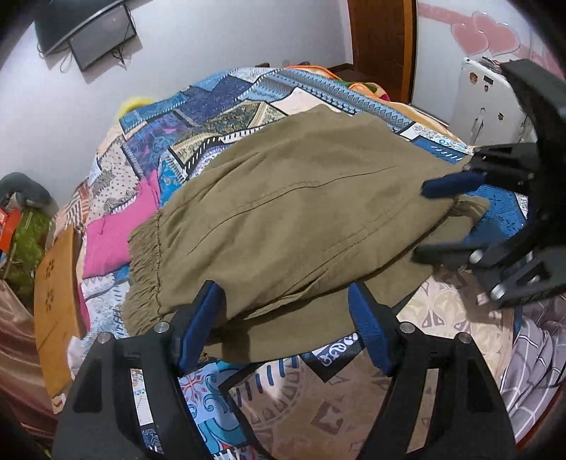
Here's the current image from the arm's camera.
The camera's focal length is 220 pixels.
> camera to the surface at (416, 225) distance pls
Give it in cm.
14.2 centimeters.
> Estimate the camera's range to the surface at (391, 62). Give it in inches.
55.4 inches.
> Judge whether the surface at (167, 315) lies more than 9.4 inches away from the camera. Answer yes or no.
No.
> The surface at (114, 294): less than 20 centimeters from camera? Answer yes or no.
No.
